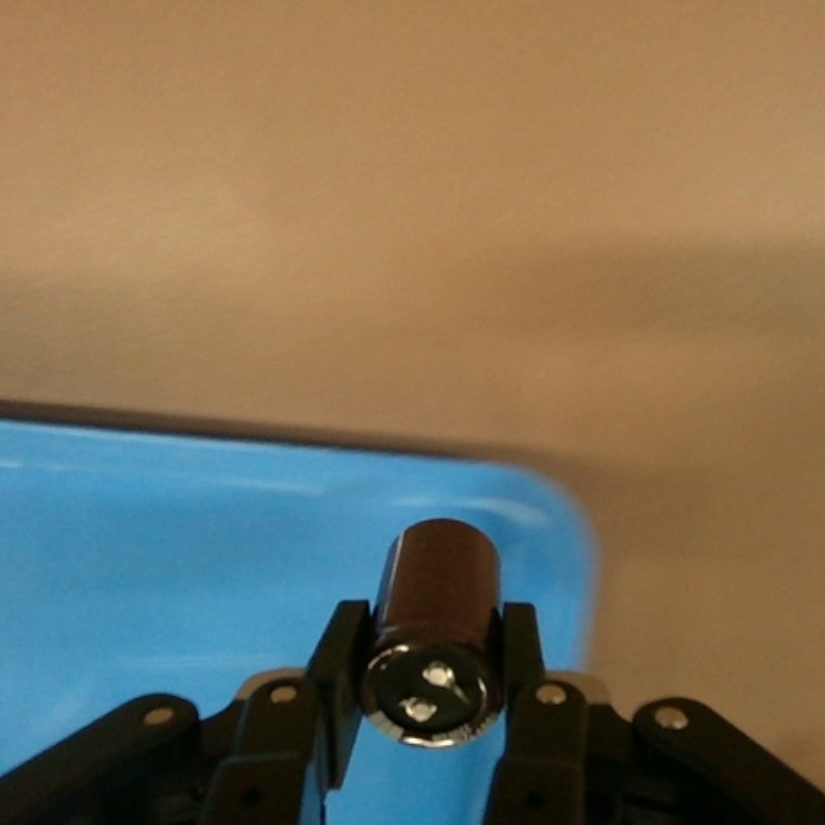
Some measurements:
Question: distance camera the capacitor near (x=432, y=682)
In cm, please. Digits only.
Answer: 13.3

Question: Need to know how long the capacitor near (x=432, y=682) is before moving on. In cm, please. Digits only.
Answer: 5.2

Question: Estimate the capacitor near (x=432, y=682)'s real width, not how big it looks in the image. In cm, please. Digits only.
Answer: 2.5

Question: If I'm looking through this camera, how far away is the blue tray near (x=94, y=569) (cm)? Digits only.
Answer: 25.8

